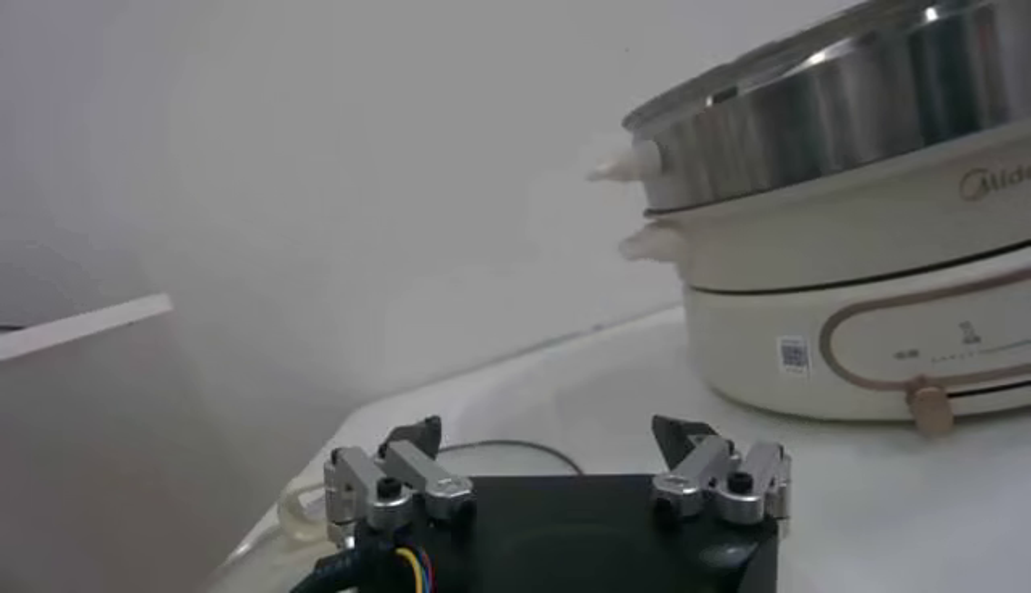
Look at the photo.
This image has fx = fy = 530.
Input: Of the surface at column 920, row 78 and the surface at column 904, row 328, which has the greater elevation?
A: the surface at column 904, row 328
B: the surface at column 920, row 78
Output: B
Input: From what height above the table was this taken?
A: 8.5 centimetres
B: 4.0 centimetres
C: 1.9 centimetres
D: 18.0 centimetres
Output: D
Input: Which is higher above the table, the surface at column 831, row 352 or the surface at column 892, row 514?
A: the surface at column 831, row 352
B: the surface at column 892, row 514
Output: A
